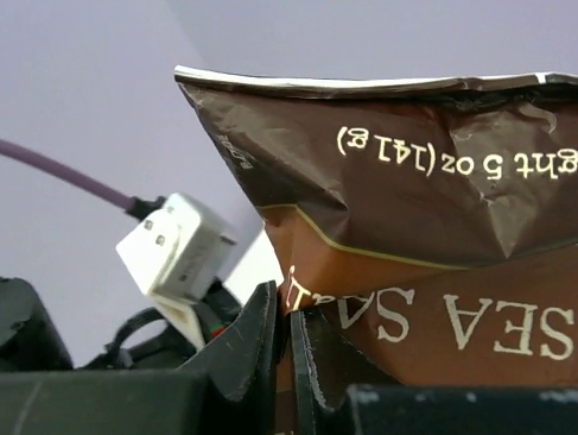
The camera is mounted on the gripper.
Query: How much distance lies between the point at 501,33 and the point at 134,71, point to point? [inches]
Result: around 16.8 inches
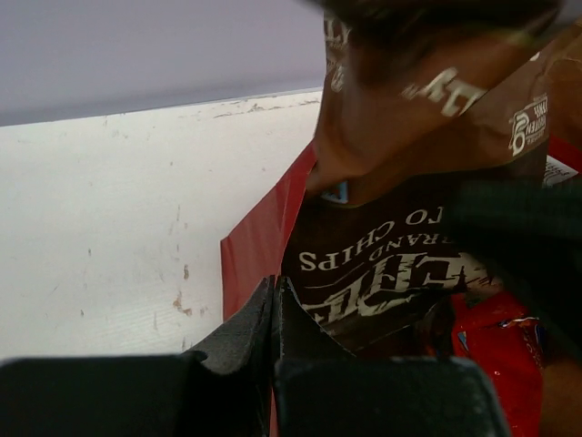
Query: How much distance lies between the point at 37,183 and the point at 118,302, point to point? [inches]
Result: around 6.3 inches
